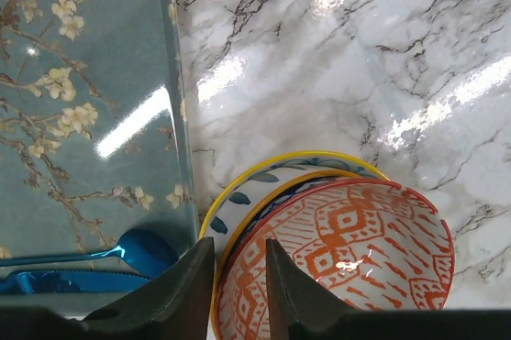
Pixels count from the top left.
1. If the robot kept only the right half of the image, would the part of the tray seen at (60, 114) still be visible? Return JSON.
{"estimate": "no"}
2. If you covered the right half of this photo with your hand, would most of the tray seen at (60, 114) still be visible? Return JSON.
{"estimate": "yes"}
